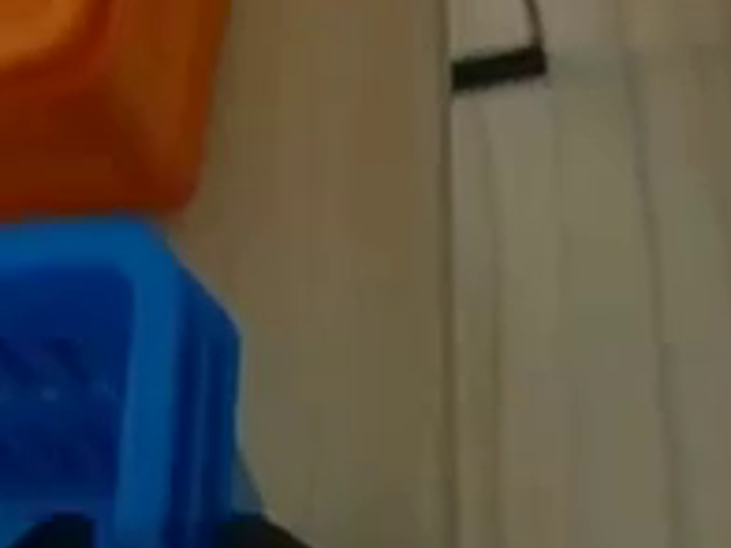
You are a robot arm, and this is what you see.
Which is closest to the camera between the surface at (x=449, y=300) and the surface at (x=527, y=288)? -> surface at (x=449, y=300)
Need depth of the surface at (x=147, y=98) from the camera. [m] Just the number. -> 0.167
Is it the surface at (x=628, y=300) or the surface at (x=404, y=27) that's farther from the camera? -> surface at (x=628, y=300)
